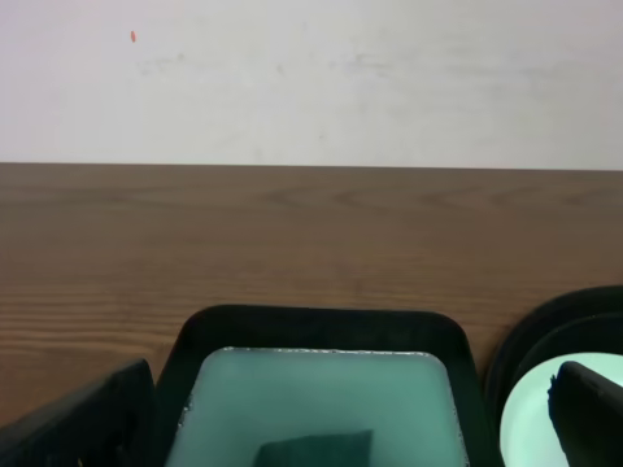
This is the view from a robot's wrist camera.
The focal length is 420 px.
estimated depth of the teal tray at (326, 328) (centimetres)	30.7
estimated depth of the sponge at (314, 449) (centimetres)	24.0
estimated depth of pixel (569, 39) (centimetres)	52.9
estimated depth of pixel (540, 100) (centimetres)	57.2
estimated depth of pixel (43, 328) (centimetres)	34.3
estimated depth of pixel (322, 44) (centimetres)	53.7
